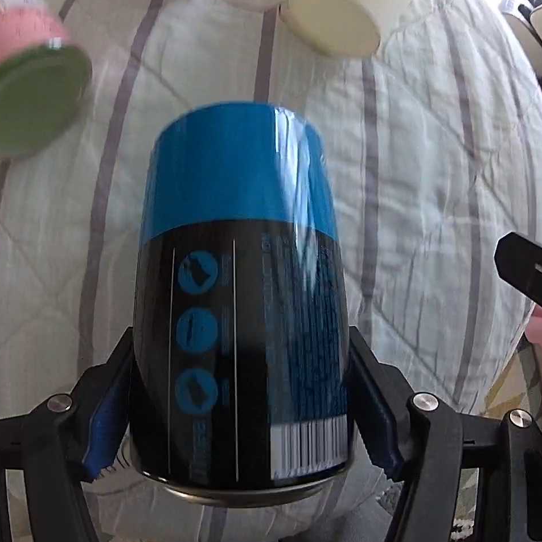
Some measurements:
true width of the blue can = 58 mm
the blue can depth (from camera) = 74 mm
